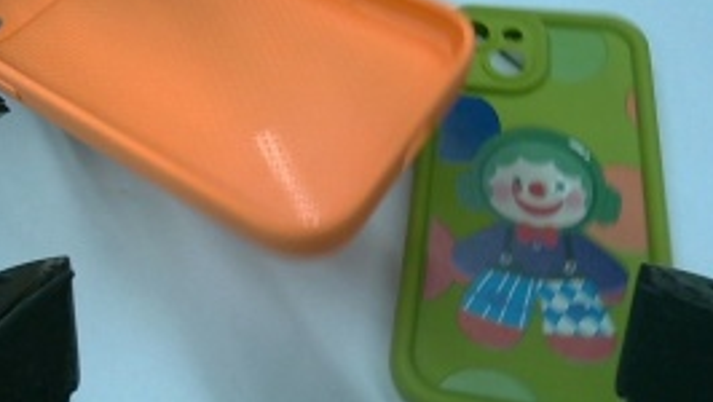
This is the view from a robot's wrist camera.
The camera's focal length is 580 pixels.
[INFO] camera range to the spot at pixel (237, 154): 13.0 cm
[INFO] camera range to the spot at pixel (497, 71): 21.0 cm
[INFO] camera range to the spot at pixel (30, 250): 19.0 cm
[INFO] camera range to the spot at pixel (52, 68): 14.0 cm
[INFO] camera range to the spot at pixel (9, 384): 6.2 cm
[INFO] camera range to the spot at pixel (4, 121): 21.8 cm
